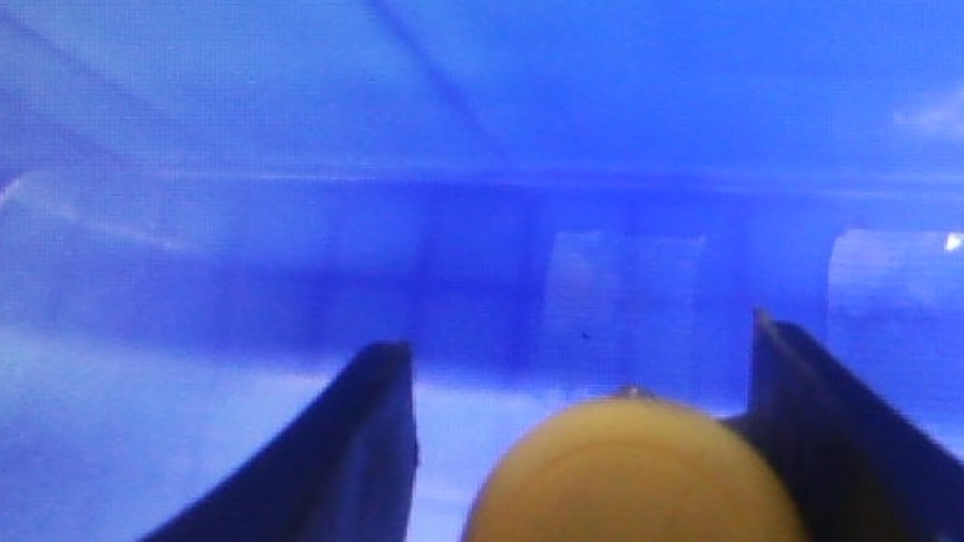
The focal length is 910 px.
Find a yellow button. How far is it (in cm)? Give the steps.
Location: (631, 505)
Edge pixels: (474, 505), (794, 505)
Size in the image = 794 - 474 = 320 px
Physical size ≈ 3.5 cm
Distance from the camera = focal length * physical size / size in the image = 910 * 3.5 / 320 = 10.0 cm
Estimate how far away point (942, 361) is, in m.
0.170
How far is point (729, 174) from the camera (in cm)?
18.2
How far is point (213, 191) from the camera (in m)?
0.210
